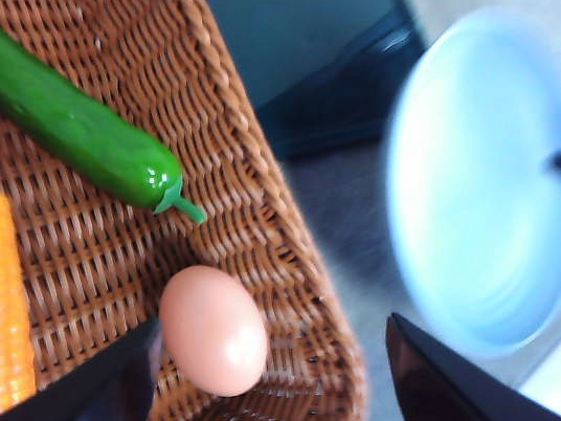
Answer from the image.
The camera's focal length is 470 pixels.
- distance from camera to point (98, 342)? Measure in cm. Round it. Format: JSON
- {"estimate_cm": 21}
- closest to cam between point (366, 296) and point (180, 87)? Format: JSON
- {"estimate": "point (180, 87)"}
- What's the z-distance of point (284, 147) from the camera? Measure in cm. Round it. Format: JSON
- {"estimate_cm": 31}
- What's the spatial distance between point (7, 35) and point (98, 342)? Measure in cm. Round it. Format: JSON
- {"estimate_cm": 14}
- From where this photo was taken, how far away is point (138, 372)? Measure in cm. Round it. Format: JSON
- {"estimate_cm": 11}
